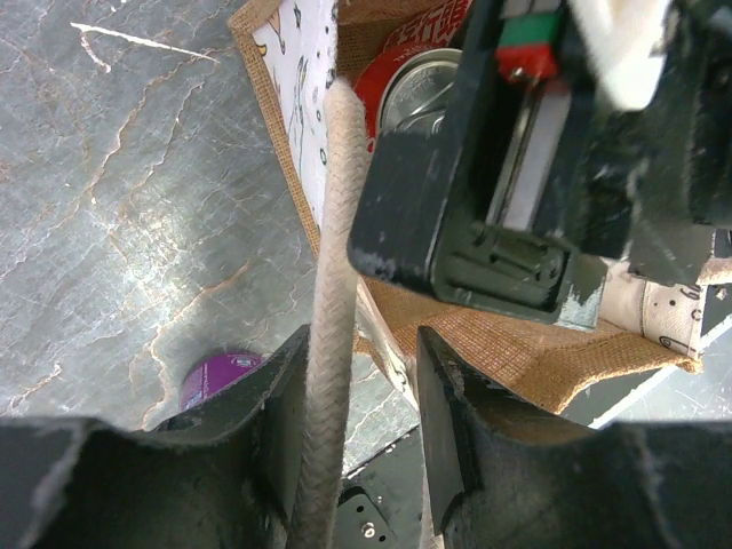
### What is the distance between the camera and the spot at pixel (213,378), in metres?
0.254 metres

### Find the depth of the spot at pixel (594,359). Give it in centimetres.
19.4 centimetres

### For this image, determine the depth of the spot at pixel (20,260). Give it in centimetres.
23.7 centimetres

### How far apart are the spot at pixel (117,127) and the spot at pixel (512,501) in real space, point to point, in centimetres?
26.1 centimetres

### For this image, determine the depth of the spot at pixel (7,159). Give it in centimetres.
22.4 centimetres

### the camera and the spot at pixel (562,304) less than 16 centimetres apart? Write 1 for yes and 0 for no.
1

